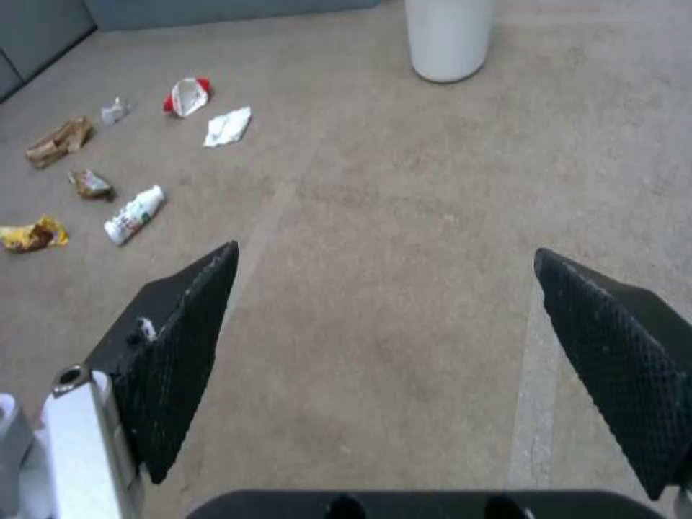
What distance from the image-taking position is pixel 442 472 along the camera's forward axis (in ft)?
1.445

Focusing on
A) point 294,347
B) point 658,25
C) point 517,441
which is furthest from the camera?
point 658,25

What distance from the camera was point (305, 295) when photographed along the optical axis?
0.629 meters

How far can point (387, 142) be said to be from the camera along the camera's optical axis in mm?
811

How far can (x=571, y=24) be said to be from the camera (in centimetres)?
91.8

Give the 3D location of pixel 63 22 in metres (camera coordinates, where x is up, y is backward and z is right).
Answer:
(0.810, -1.554, -1.256)

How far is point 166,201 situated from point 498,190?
75.6 cm

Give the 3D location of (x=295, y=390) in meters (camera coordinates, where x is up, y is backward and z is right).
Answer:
(-0.144, -0.538, -0.075)

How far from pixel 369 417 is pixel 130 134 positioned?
103.0cm

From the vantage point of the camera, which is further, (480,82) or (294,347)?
(480,82)

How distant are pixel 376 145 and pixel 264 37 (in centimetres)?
71.8

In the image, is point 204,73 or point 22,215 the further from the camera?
point 204,73

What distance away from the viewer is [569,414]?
0.446m

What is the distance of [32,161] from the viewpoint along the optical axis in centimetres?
107.6

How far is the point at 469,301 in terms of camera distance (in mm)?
558

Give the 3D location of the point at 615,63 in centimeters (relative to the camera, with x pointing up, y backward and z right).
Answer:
(34.5, -79.8, 61.9)

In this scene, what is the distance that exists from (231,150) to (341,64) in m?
0.386

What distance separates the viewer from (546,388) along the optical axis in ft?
1.532

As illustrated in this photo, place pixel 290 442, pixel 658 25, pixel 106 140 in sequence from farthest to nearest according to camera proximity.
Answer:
1. pixel 106 140
2. pixel 658 25
3. pixel 290 442

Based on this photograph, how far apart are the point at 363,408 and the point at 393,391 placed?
0.046 m

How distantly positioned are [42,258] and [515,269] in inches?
41.08

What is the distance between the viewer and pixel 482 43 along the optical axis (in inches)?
33.56

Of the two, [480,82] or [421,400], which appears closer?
[421,400]
